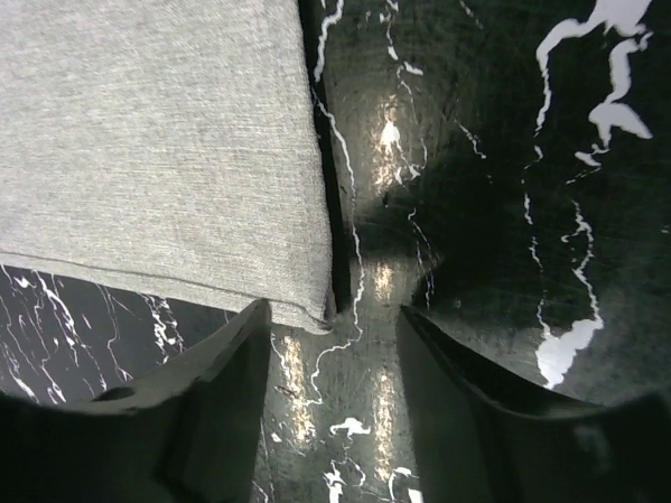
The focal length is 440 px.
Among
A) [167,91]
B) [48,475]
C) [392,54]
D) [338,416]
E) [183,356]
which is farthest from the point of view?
[338,416]

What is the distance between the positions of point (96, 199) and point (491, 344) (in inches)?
7.39

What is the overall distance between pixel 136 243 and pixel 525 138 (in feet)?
0.57

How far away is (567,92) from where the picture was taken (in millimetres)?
105

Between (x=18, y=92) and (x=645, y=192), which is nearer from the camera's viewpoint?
(x=645, y=192)

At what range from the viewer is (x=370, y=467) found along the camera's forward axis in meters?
0.20

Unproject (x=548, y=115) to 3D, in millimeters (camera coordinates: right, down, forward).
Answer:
(53, -34, 109)

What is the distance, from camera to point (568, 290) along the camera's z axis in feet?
0.41

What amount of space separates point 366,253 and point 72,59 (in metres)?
0.14

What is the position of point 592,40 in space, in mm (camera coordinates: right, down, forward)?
(58, -48, 99)

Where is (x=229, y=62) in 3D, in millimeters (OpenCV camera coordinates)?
(-35, -62, 144)

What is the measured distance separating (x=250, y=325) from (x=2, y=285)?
28.8cm

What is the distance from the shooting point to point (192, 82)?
15.5 centimetres

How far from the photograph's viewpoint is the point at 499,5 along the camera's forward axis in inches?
4.10

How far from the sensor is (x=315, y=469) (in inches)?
8.93

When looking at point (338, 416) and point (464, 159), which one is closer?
point (464, 159)

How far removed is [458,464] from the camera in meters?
0.07

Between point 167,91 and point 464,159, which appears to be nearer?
point 464,159

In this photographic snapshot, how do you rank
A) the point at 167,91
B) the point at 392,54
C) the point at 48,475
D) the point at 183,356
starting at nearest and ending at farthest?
the point at 48,475
the point at 183,356
the point at 392,54
the point at 167,91

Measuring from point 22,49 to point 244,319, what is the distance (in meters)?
0.17

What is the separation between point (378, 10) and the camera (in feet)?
0.38

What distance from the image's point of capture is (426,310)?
152mm

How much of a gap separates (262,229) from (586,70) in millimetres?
115
